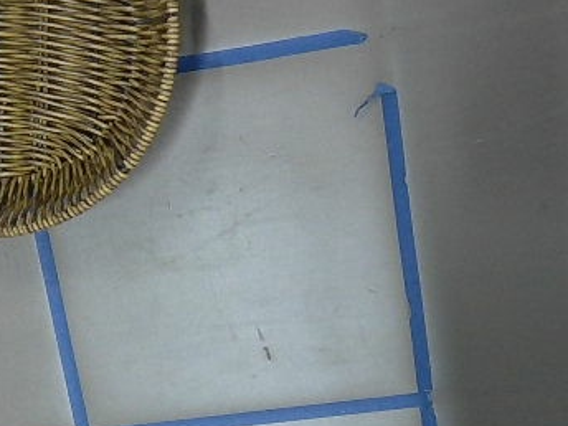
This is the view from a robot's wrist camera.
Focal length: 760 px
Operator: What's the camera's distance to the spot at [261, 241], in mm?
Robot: 497 millimetres.
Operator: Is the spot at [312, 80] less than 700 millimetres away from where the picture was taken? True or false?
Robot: True.
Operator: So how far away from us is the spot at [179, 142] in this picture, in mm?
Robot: 495 millimetres.
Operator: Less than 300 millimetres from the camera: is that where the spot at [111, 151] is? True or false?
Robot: False.
